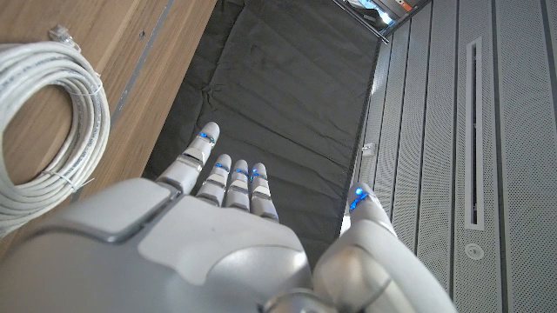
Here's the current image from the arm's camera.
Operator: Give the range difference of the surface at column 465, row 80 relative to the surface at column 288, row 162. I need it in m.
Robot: The gap is 0.52m.
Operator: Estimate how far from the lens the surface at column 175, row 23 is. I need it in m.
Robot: 0.40m or so.
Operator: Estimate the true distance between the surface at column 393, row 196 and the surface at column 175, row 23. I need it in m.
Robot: About 1.74m, straight-line.
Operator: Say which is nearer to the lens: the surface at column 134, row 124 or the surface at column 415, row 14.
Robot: I'd say the surface at column 134, row 124.
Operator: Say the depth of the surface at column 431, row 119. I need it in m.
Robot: It's roughly 1.51m from the lens.
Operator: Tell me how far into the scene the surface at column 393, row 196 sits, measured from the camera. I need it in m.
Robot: Depth: 1.57m.
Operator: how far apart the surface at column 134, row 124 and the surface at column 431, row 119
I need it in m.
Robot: The distance is about 1.89m.
